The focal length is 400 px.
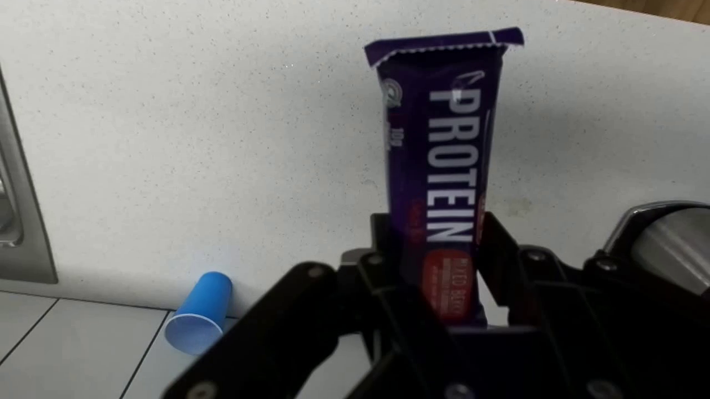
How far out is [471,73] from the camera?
0.118 meters

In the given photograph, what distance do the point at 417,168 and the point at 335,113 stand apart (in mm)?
457

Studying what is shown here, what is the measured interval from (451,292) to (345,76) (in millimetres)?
446

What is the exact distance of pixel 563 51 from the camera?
1.728 feet

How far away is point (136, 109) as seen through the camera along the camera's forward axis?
57.3 cm

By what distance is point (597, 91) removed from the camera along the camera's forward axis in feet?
1.815

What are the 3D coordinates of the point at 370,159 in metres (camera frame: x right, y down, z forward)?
(0.017, -0.053, 0.608)

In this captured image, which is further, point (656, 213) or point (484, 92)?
point (656, 213)

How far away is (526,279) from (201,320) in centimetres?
64.2

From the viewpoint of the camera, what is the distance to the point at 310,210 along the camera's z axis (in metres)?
0.654

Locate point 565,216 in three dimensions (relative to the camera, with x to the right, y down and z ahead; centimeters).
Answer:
(33.4, 3.6, 65.5)

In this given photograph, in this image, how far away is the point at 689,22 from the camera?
50.8 centimetres

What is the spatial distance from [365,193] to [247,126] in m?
0.204

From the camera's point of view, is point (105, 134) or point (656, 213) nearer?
point (105, 134)

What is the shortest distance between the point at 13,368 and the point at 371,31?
2.414 ft

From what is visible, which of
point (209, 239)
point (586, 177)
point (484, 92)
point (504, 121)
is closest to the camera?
point (484, 92)

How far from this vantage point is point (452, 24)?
512 millimetres

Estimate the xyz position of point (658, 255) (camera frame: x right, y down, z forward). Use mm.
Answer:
(453, 92, 613)

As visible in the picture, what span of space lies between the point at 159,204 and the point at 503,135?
0.544 m

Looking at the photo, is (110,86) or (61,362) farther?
(61,362)

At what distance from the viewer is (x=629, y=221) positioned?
0.644 metres

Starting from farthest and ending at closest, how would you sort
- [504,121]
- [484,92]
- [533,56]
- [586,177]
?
[586,177] → [504,121] → [533,56] → [484,92]

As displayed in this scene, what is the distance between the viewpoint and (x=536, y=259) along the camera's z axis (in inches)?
4.78
